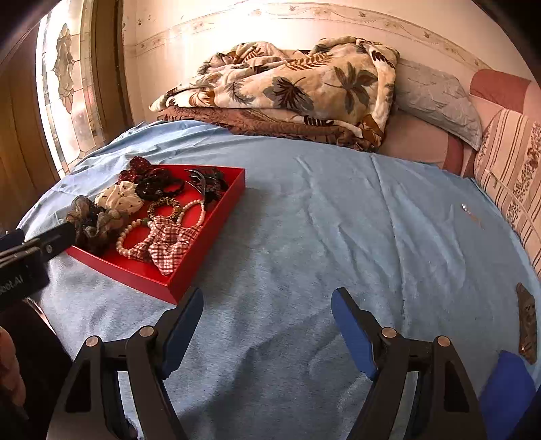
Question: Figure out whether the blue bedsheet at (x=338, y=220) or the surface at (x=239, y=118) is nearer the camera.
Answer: The blue bedsheet at (x=338, y=220)

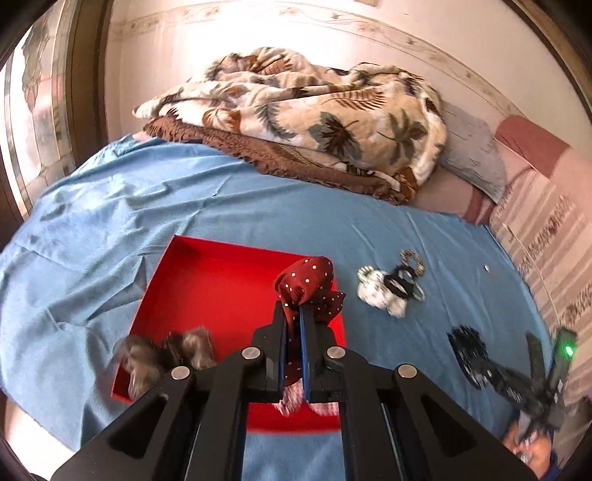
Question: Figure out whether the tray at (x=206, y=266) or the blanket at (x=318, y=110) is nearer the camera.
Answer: The tray

